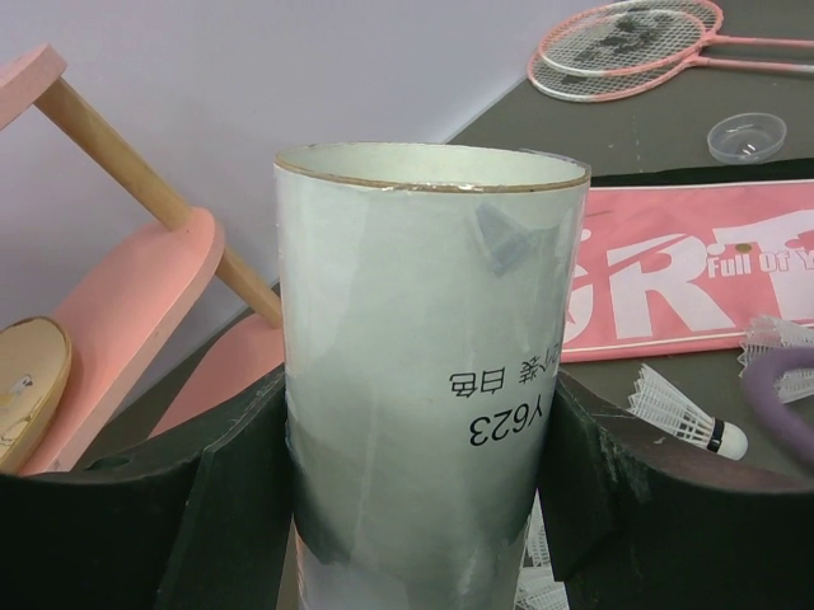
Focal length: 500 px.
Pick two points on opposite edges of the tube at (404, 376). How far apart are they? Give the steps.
True size ≈ 5.5 cm
Endpoints: (285, 376), (555, 376)
Size in the image = 555 − 285 = 270 px
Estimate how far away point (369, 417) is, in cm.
8.9
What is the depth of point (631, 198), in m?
0.49
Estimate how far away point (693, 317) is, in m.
0.39
